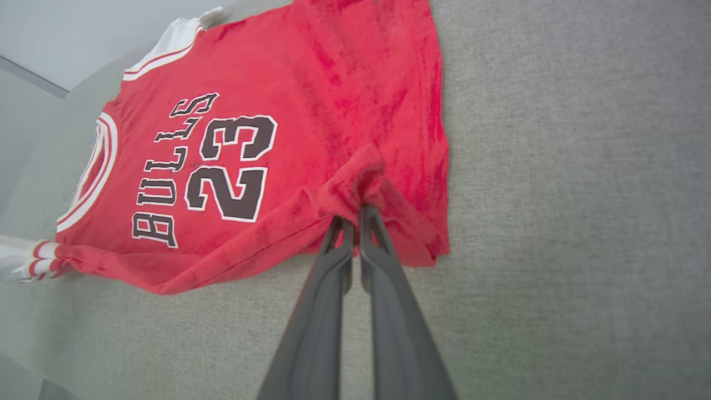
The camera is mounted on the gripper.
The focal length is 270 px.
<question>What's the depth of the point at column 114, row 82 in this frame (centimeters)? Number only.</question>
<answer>41.6</answer>
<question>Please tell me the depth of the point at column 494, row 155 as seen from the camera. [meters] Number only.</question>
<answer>0.158</answer>
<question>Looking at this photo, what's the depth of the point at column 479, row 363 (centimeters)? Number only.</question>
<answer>13.4</answer>
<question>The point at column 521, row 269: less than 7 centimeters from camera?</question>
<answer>Nope</answer>
